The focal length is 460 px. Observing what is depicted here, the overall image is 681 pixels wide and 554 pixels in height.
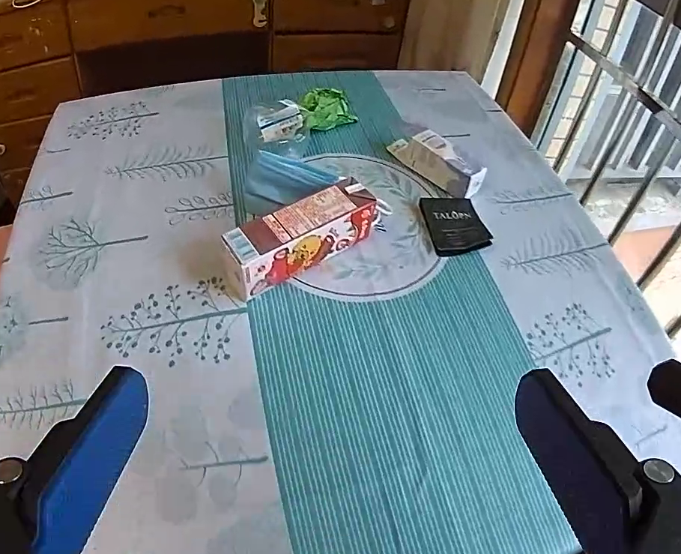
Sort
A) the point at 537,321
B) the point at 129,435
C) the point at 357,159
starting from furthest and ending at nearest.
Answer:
1. the point at 357,159
2. the point at 537,321
3. the point at 129,435

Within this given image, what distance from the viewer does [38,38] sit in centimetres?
81.4

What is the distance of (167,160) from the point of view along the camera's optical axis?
49.4 cm

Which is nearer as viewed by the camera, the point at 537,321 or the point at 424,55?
the point at 537,321

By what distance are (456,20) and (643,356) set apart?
0.736m

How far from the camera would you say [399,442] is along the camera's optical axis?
0.325m

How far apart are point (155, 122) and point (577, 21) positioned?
0.863m

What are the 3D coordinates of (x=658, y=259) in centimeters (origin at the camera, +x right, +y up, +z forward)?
(58.9, 2.4, 70.6)

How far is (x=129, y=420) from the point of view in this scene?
0.324ft

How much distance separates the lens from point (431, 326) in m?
0.392

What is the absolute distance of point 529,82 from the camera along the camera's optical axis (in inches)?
36.49

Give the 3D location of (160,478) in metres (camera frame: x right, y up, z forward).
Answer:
(-0.126, -0.145, 0.287)

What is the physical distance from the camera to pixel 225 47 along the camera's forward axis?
990 millimetres

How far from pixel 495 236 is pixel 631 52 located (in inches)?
23.89

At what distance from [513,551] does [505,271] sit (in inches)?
10.43

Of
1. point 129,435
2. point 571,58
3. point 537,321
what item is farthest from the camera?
point 571,58

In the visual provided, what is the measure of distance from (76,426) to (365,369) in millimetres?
293

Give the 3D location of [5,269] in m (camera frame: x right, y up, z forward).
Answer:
(-0.338, 0.002, 0.375)

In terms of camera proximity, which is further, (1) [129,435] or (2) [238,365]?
(2) [238,365]

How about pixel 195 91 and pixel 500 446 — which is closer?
pixel 500 446

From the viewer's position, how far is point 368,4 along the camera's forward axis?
3.197ft

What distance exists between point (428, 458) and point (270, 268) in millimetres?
195

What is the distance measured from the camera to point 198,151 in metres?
0.506
